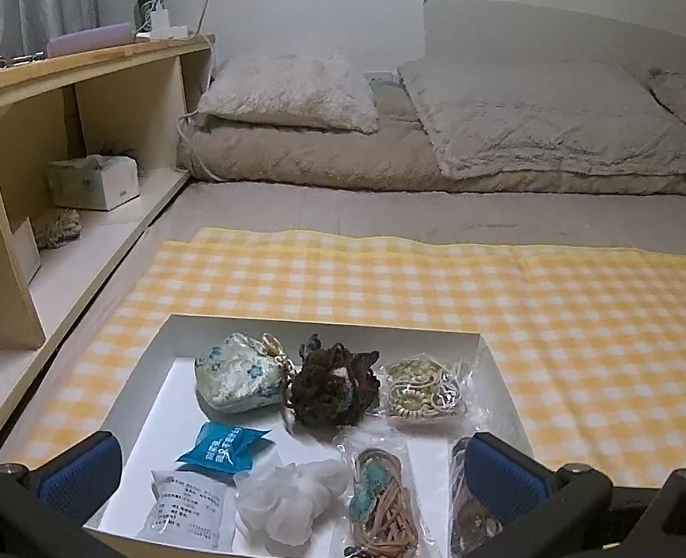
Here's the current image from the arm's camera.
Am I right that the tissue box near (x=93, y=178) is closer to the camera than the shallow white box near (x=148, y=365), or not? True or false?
false
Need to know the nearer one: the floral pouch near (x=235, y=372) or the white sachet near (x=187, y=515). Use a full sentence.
When the floral pouch near (x=235, y=372) and the white sachet near (x=187, y=515) are compared by distance to the camera, the closer is the white sachet.
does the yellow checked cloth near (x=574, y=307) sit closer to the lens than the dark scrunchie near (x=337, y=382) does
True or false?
false
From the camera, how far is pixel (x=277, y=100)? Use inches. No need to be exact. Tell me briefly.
The distance between the lens and pixel (x=277, y=100) is 41 inches.
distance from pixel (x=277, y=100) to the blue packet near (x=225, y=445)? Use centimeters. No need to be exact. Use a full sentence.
From pixel (x=277, y=100) to the blue packet near (x=225, y=445) it is 82 centimeters.
